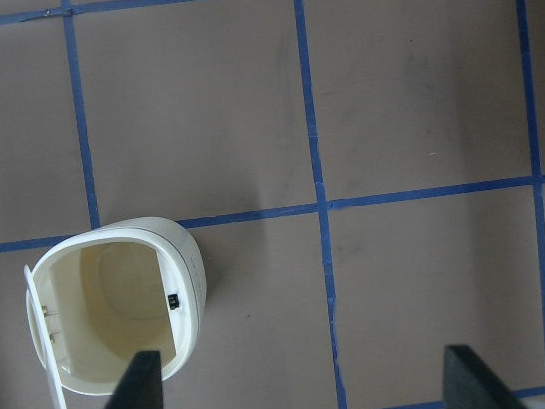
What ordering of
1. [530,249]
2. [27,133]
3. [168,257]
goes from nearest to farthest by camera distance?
[168,257] → [27,133] → [530,249]

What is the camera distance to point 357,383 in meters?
0.53

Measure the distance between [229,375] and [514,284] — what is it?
0.33 meters

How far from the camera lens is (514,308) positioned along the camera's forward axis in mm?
523

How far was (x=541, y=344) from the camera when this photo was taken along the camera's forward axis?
1.735ft

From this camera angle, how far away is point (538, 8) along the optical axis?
0.49 meters

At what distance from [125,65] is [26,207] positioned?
18.5cm

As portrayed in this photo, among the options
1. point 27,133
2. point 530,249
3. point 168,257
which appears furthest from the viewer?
point 530,249

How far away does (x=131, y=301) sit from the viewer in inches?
19.78

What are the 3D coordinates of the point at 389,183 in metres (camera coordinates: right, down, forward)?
(0.126, -0.023, 0.503)

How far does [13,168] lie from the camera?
0.49 meters

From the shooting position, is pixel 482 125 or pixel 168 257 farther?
pixel 482 125

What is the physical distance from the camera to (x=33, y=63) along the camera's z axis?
475 millimetres

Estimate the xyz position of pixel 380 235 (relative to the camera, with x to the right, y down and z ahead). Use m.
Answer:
(0.117, 0.034, 0.509)

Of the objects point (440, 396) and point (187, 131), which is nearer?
point (187, 131)

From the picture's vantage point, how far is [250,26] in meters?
0.48

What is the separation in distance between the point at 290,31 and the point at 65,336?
1.173 ft

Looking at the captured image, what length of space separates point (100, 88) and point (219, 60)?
128 mm

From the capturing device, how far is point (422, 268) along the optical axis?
0.52 m

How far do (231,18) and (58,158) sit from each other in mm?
234

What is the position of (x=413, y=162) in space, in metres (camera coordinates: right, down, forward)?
(0.151, -0.045, 0.502)

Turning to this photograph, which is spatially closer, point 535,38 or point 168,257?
point 168,257

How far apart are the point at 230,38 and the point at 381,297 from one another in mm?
323
